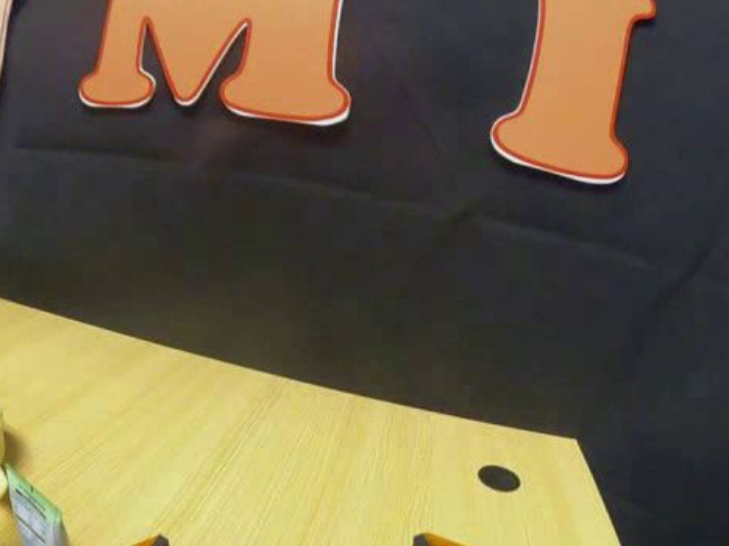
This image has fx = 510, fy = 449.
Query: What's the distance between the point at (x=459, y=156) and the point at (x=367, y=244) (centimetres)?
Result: About 16 centimetres, straight-line.
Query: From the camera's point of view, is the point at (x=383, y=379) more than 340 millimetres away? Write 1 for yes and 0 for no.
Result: 1
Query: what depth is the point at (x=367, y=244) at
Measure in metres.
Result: That's 0.60 metres.
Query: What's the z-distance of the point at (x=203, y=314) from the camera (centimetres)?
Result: The depth is 67 centimetres.
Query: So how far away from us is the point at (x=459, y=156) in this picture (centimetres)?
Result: Approximately 54 centimetres.
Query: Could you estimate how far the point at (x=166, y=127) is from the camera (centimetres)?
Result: It's 57 centimetres away.
